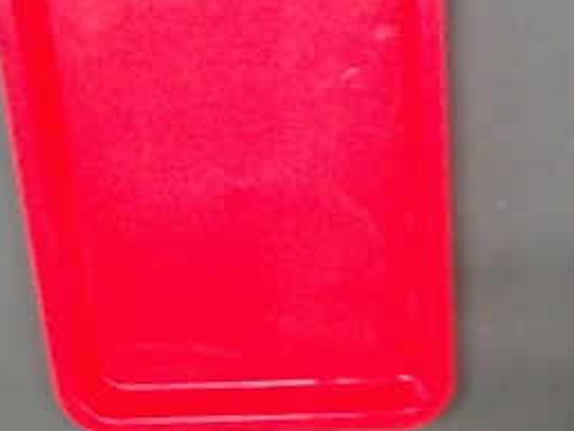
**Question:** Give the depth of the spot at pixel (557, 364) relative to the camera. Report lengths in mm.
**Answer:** Close to 563mm.

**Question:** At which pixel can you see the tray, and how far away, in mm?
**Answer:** (227, 156), 562mm

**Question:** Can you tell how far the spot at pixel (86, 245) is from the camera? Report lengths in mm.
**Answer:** The camera is 588mm from the spot at pixel (86, 245).

